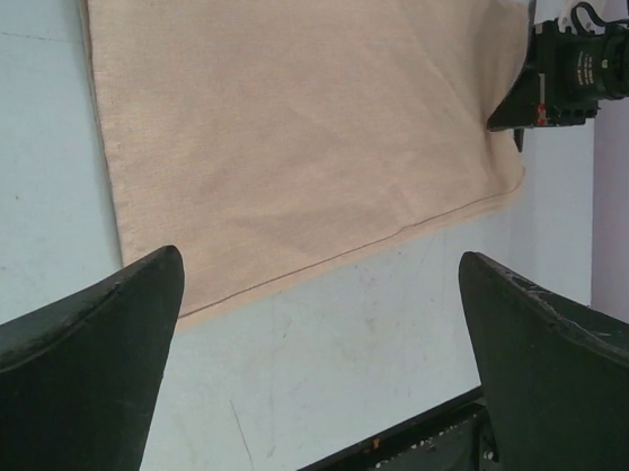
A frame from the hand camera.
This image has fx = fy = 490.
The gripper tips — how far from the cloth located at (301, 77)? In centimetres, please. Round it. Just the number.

26

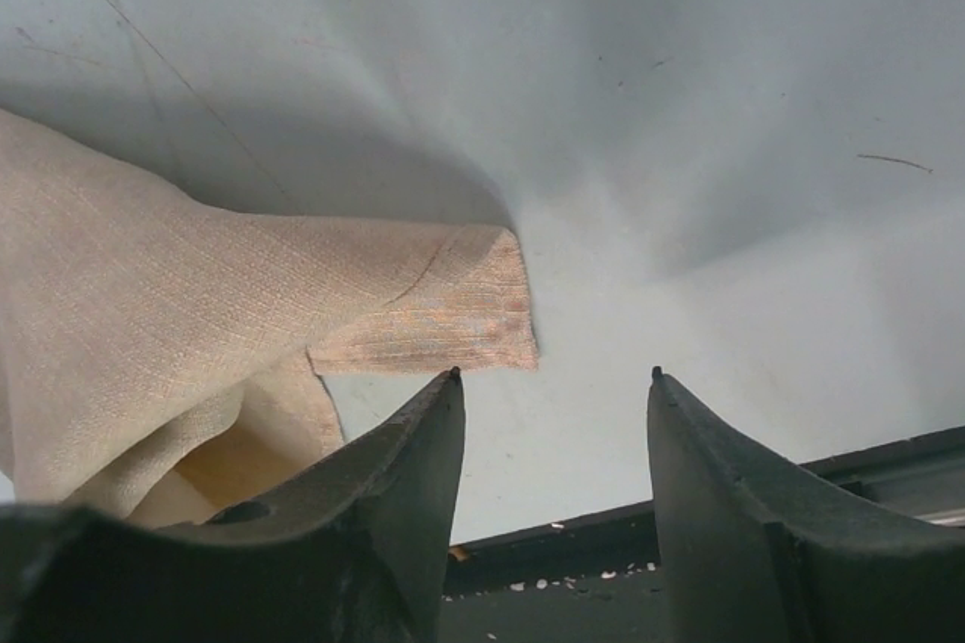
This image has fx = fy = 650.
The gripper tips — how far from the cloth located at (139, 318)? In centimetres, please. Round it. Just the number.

11

